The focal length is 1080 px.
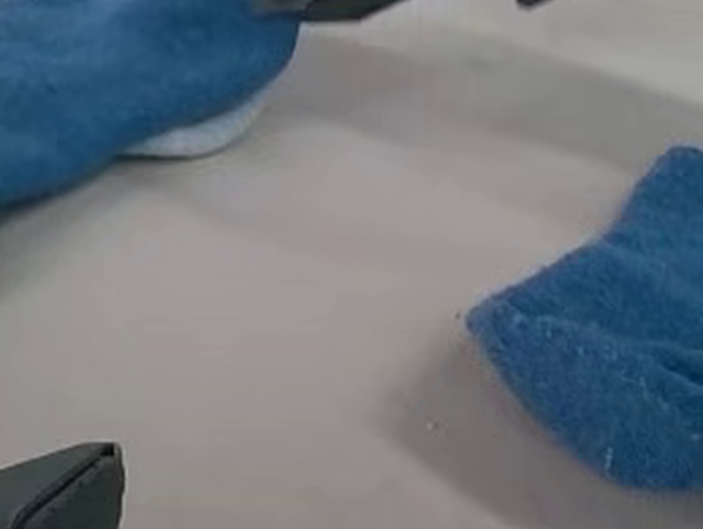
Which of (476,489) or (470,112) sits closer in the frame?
(476,489)

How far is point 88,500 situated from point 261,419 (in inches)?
4.93

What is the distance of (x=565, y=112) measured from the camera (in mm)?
347

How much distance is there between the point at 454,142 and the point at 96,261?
0.385ft

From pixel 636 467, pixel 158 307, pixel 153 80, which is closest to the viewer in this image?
pixel 636 467

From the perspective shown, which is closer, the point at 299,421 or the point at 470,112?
the point at 299,421

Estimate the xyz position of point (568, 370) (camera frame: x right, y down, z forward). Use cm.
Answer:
(4.0, 2.0, 20.0)

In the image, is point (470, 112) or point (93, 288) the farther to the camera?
point (470, 112)

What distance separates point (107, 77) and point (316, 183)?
6.7 cm

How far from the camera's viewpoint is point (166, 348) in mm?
234

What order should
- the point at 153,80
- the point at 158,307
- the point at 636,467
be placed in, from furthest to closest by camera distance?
1. the point at 153,80
2. the point at 158,307
3. the point at 636,467

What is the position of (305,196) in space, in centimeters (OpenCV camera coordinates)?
(-1.3, -1.8, 29.5)

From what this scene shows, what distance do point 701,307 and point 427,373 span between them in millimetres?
63

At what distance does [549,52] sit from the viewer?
15.47 inches

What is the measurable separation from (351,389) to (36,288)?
0.083 metres

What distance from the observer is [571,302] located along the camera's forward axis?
0.232m

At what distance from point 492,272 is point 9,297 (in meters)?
0.116

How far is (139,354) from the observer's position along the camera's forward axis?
232 millimetres

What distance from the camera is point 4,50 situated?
31.3cm

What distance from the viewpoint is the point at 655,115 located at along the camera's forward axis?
1.148 ft

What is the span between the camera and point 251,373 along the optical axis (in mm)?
227

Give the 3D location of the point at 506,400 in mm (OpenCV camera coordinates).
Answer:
(32, 29, 224)

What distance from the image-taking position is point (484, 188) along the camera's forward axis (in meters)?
0.303
